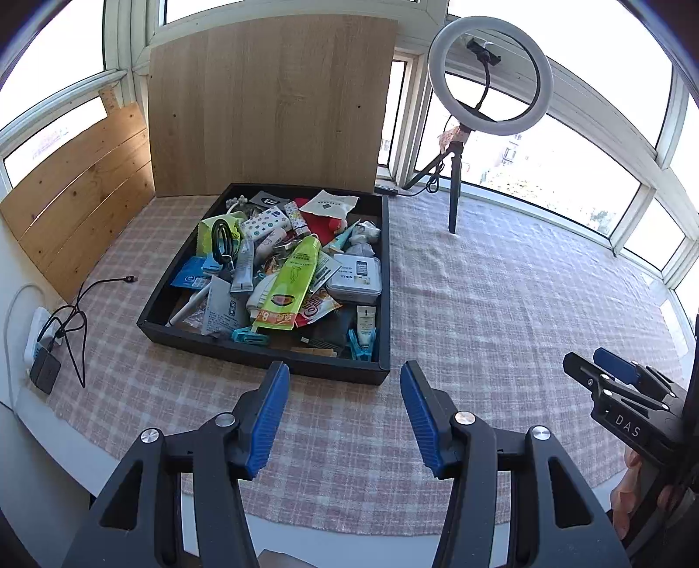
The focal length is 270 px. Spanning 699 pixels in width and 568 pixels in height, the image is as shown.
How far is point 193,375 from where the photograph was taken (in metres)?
0.287

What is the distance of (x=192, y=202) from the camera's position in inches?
20.42

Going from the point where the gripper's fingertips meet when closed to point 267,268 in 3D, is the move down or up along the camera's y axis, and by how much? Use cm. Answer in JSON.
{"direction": "up", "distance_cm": 7.4}

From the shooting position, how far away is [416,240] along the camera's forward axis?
482 mm

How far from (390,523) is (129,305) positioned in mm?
477

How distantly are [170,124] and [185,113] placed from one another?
0.159ft

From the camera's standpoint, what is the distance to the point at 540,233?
57.3 centimetres

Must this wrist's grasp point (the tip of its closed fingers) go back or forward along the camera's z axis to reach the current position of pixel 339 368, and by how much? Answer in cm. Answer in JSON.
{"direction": "forward", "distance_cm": 14.4}

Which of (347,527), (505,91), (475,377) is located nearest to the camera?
(347,527)

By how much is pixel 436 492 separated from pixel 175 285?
1.390ft

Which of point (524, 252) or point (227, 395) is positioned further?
point (524, 252)

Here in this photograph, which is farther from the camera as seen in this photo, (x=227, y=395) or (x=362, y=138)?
(x=362, y=138)

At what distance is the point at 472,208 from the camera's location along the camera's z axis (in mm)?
588

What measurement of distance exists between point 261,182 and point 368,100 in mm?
280

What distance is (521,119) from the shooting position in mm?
347

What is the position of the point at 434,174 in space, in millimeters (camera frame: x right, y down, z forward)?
(187, -254, 499)

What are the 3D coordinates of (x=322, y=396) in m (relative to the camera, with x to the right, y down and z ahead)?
(-0.026, 0.114, 0.293)

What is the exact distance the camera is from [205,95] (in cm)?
38.6

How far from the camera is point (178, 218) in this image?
1.578 ft

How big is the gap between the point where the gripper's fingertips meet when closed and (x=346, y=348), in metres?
0.195

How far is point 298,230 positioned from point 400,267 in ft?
0.572

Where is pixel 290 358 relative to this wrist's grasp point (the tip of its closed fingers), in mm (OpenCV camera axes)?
(-57, 29, 140)

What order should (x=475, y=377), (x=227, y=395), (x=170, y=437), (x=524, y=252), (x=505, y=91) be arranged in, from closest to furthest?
1. (x=170, y=437)
2. (x=227, y=395)
3. (x=475, y=377)
4. (x=505, y=91)
5. (x=524, y=252)

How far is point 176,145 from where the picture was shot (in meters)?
0.454

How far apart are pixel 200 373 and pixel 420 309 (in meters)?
0.314

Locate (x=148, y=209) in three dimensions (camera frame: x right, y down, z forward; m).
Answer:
(-0.480, -0.211, 0.501)

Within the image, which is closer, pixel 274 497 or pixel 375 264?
pixel 274 497
